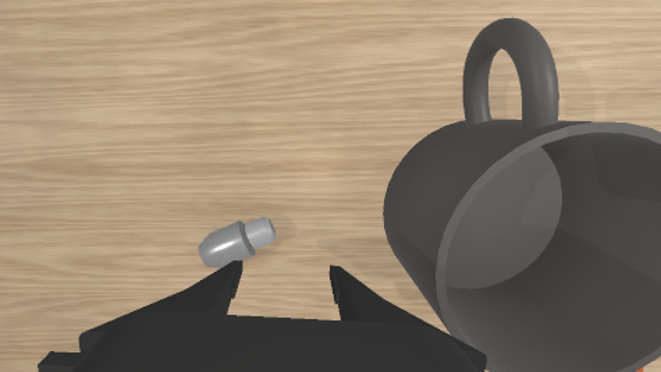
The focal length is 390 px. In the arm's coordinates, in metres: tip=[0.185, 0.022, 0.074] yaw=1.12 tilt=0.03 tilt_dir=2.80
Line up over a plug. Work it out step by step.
Plug: pixel (235, 241)
Going straight down, the gripper lands at: (288, 234)
Error right in the image ≈ -0.025 m
Error up in the image ≈ 0.001 m
Image right, in the arm's axes = (cos(yaw), sin(yaw)) = (cos(1.12), sin(1.12)) = (0.436, 0.900)
Image up, in the arm's axes = (-sin(yaw), cos(yaw)) = (-0.900, 0.436)
Move = error right × image right + error up × image up = -0.025 × (0.436, 0.900) + 0.001 × (-0.900, 0.436) = (-0.012, -0.022) m
New position = tip + move = (0.185, 0.022) + (-0.012, -0.022) = (0.173, 0.000) m
Length of the move = √((-0.012)² + (-0.022)²) = 0.025 m
Lined up already (within 0.02 m)? 0.025 ≥ 0.02, so no
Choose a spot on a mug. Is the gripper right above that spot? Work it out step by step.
Mug: pixel (555, 229)
Going straight down, the gripper lands at: (288, 234)
Error right in the image ≈ 0.135 m
Error up in the image ≈ 0.012 m
Image right, in the arm's axes = (cos(yaw), sin(yaw)) = (cos(1.12), sin(1.12)) = (0.436, 0.900)
Image up, in the arm's axes = (-sin(yaw), cos(yaw)) = (-0.900, 0.436)
Move = error right × image right + error up × image up = 0.135 × (0.436, 0.900) + 0.012 × (-0.900, 0.436) = (0.048, 0.127) m
New position = tip + move = (0.185, 0.022) + (0.048, 0.127) = (0.233, 0.149) m
Length of the move = √(0.048² + 0.127²) = 0.136 m
Lined up (within 0.02 m)? 0.136 ≥ 0.02, so no
